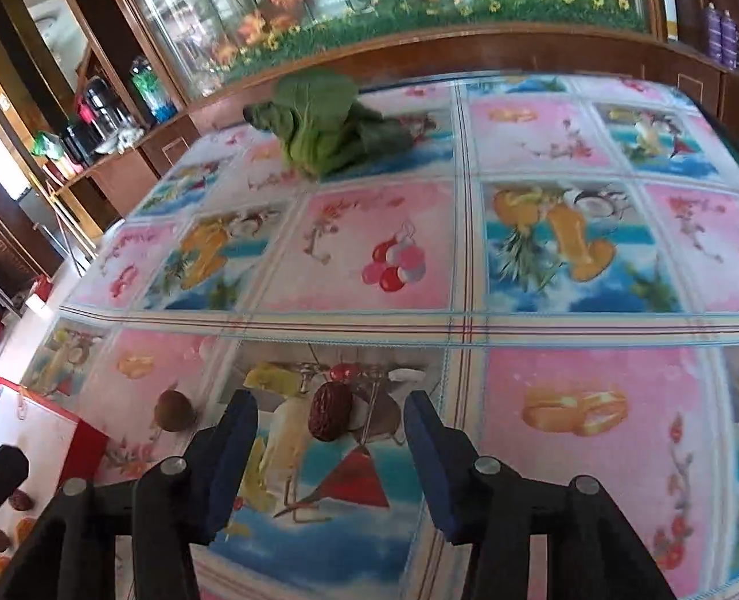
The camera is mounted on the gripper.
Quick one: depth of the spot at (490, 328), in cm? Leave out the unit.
17.5
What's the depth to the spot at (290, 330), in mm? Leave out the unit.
209
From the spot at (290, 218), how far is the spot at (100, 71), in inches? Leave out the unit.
72.2
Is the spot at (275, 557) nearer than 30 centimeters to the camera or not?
yes
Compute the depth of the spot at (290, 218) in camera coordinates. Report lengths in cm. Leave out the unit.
28.9
